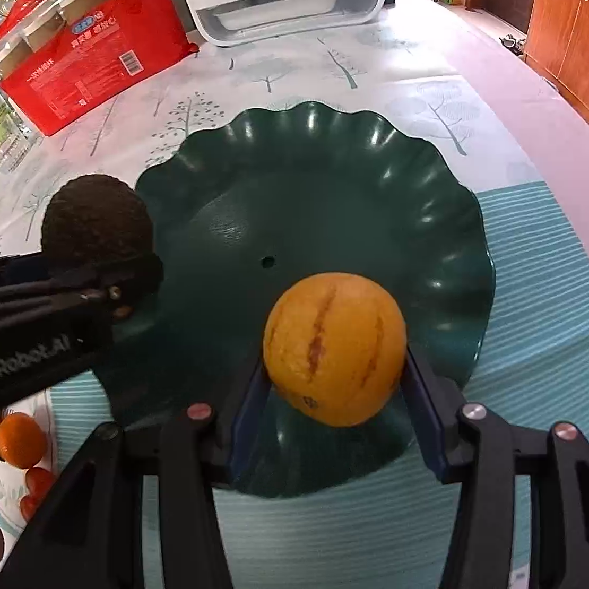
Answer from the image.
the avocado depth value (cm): 10.8
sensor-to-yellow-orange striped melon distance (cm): 9.0
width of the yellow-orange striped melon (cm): 4.8
